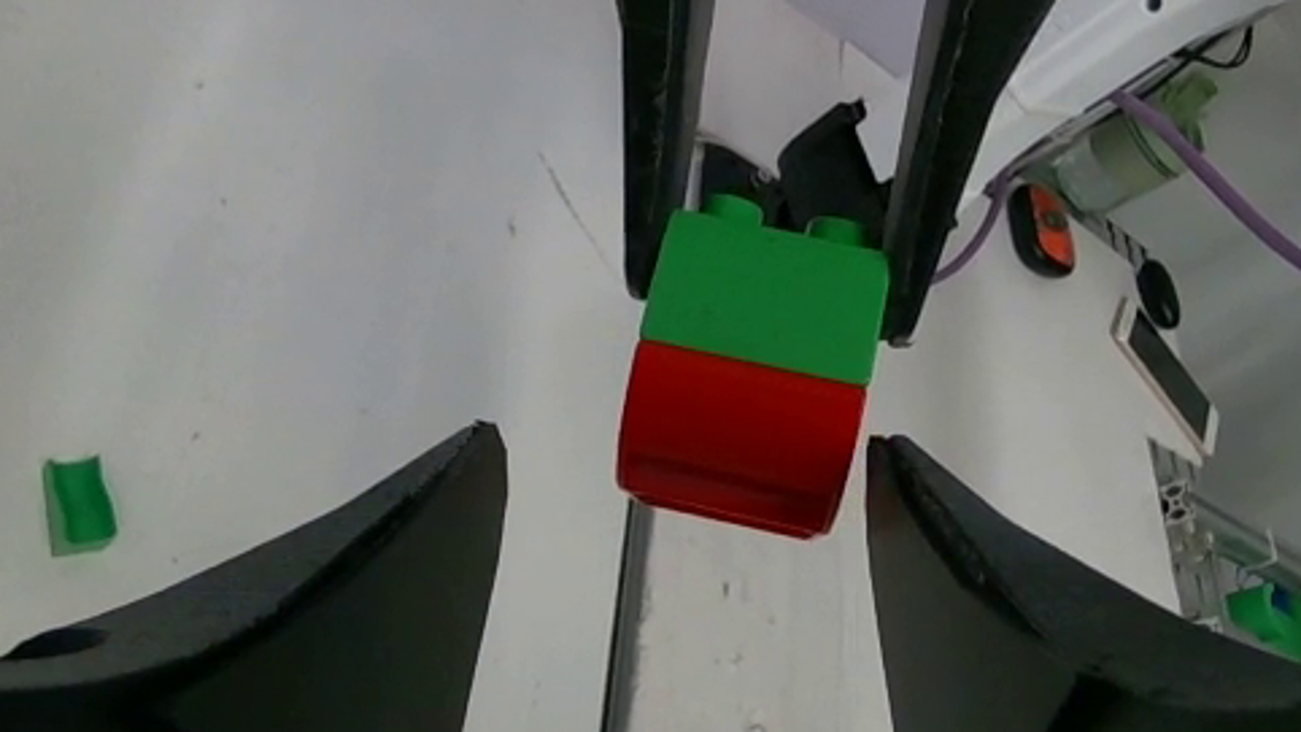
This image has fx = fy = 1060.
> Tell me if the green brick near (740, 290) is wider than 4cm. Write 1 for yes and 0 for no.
0
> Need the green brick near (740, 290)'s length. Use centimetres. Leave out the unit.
3.0
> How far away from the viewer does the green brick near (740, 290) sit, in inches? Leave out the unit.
5.6
